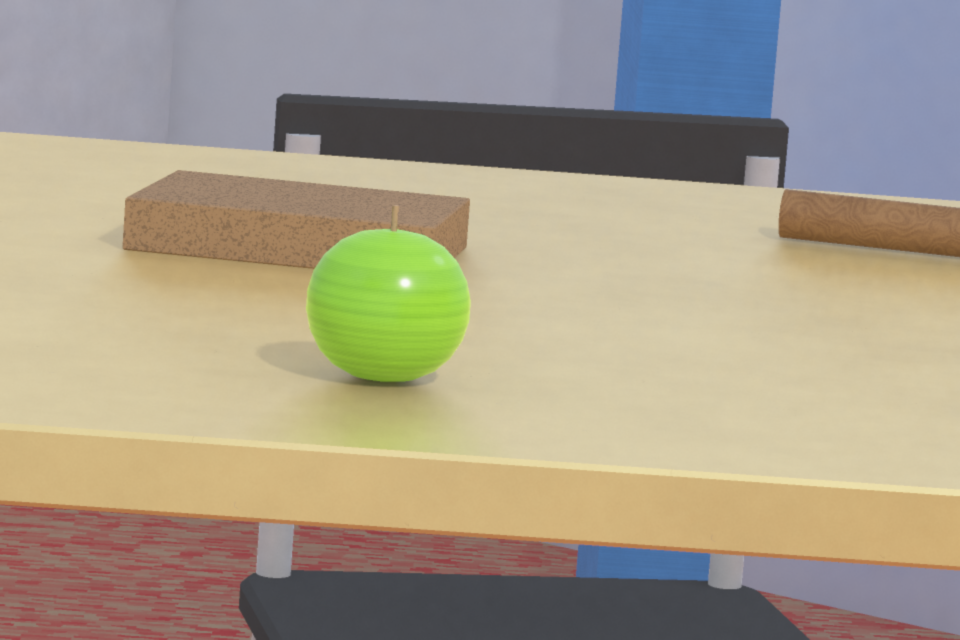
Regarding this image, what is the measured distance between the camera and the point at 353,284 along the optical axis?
4.949ft

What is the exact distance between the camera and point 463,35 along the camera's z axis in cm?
538.2

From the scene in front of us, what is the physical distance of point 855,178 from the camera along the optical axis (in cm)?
506.9

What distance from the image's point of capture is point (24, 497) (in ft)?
4.621

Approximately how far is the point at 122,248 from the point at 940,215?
1.405ft

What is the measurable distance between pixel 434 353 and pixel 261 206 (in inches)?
11.99

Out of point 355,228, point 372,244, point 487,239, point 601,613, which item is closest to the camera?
point 372,244

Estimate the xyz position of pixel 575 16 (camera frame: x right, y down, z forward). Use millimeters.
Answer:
(129, -410, 5279)

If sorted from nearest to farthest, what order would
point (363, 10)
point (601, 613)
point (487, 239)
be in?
point (487, 239) → point (601, 613) → point (363, 10)

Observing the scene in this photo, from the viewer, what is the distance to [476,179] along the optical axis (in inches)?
83.98

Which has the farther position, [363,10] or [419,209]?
[363,10]

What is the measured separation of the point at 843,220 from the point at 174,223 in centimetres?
37.0

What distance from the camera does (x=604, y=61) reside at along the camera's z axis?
5.261 m

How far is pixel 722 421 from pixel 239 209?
36.2cm

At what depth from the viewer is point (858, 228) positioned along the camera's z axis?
1.977 meters

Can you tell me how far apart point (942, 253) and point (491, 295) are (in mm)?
315

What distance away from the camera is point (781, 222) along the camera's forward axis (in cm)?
198.6

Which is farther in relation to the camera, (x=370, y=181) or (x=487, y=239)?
(x=370, y=181)

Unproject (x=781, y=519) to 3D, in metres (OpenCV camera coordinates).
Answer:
(0.109, 0.072, 1.415)

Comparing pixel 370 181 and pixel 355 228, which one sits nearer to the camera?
pixel 355 228

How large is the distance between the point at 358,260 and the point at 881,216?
0.525 metres

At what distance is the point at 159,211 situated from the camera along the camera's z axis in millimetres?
1801

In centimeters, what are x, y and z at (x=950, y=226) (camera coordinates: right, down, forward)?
(23.6, -4.7, 196.6)
